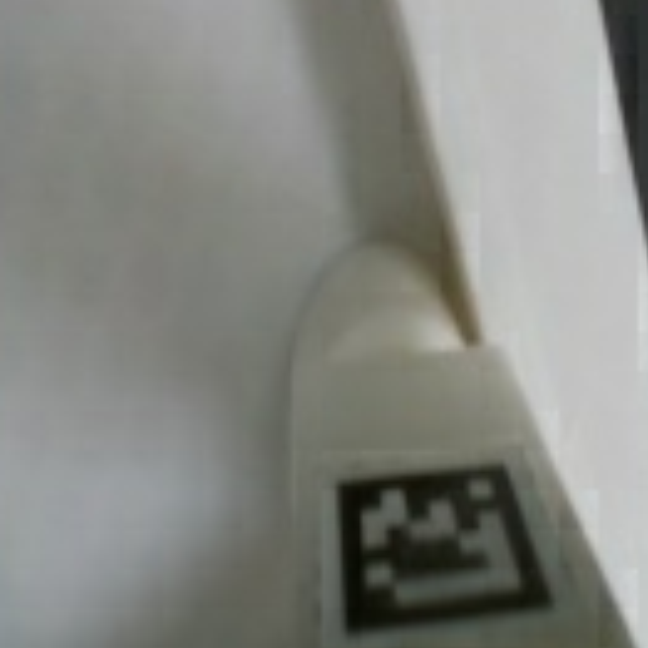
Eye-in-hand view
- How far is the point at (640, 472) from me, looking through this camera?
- ~12.8 centimeters
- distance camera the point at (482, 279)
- ~12.1 centimeters
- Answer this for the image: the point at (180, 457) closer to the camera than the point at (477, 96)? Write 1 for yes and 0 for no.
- 0
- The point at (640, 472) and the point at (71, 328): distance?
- ~10.2 centimeters
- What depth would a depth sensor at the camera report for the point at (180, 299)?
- ~14.8 centimeters
